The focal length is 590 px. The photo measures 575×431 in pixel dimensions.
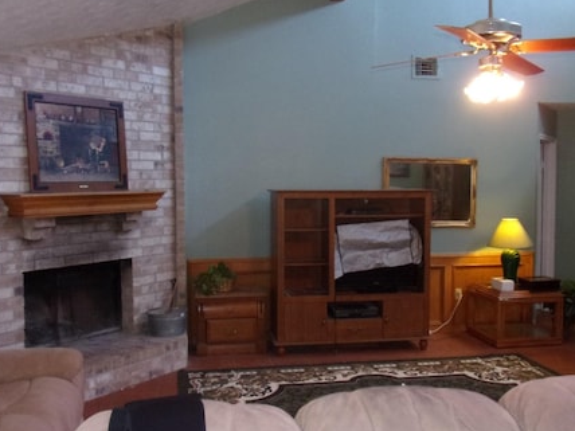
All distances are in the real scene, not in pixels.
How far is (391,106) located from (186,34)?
1918mm

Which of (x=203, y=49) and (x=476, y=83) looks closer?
(x=476, y=83)

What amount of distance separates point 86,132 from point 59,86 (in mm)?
350

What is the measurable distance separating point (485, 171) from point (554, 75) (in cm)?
115

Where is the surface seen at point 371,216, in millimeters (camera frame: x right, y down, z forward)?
(721, 11, 5064)

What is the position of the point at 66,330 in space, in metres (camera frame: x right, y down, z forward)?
(-1.62, 0.85, 4.41)

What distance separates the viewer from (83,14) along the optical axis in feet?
12.2

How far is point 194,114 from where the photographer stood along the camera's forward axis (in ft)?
16.5

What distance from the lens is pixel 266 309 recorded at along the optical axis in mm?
5009

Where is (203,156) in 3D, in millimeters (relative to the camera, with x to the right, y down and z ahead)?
(-714, -505, 5076)

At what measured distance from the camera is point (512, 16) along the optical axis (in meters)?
5.50

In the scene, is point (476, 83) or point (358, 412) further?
point (476, 83)

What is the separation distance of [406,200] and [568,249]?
2.31 meters

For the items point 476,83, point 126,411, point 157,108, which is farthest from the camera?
point 157,108

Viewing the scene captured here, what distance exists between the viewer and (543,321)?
5688mm

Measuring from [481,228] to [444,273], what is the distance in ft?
1.85

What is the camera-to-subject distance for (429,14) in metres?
5.37

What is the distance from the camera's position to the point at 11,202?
3.67 m

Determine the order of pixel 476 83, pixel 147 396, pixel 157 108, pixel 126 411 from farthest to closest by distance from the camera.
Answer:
pixel 157 108
pixel 147 396
pixel 476 83
pixel 126 411

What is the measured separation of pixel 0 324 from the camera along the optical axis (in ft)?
12.5

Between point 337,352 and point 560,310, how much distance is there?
6.60 feet

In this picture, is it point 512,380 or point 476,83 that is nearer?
point 476,83

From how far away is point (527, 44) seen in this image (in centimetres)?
309
